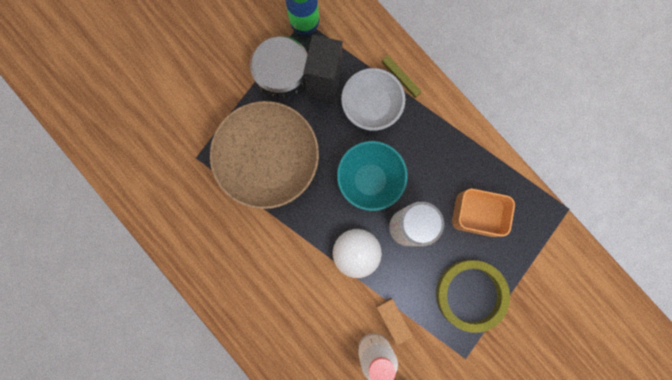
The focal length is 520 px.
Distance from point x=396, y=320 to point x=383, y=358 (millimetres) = 115 mm
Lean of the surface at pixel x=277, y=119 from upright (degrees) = 45 degrees
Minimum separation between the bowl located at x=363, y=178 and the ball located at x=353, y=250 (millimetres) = 28 mm
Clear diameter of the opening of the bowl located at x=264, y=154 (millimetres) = 145 mm
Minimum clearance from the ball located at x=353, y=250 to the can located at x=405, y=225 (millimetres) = 23 mm
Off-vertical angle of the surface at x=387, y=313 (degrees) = 90 degrees
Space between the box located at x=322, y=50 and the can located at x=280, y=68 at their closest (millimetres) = 5 mm
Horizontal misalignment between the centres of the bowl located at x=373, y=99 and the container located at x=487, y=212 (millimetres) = 224 mm
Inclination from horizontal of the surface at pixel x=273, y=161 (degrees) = 0 degrees
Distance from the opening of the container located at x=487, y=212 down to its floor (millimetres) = 43 mm
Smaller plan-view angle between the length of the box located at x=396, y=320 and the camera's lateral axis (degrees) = 62 degrees
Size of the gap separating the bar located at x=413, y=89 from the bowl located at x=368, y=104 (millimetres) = 12 mm
